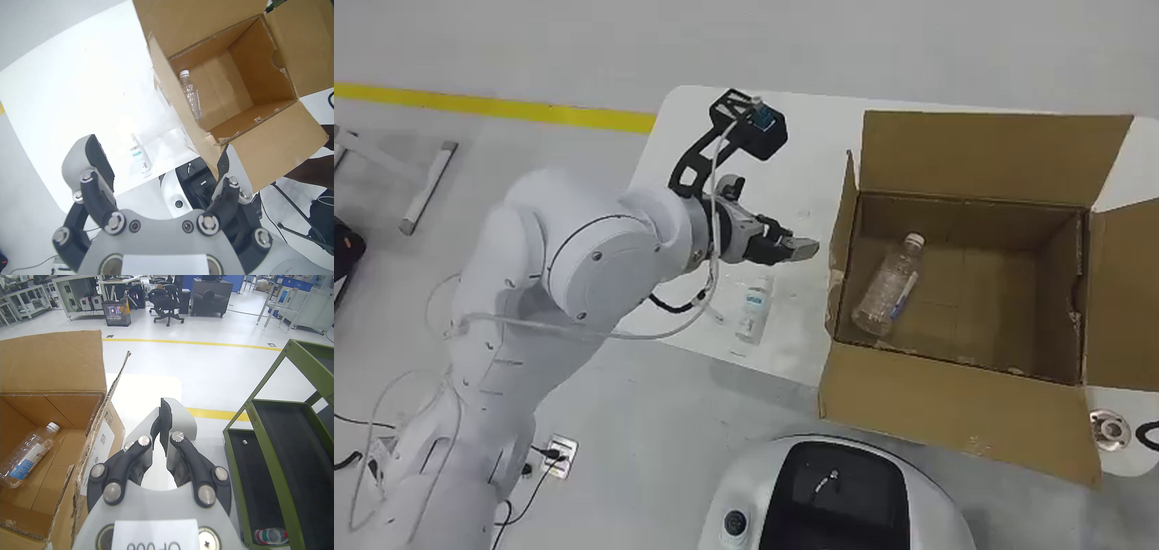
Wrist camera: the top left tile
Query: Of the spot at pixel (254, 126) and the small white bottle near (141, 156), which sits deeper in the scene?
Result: The small white bottle near (141, 156)
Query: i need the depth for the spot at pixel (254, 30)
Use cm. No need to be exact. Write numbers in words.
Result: Thirty centimetres
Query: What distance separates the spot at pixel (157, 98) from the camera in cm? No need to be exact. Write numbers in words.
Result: Forty-three centimetres
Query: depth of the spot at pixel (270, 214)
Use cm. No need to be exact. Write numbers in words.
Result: One hundred twenty-six centimetres
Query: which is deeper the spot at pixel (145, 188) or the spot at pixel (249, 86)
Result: The spot at pixel (145, 188)
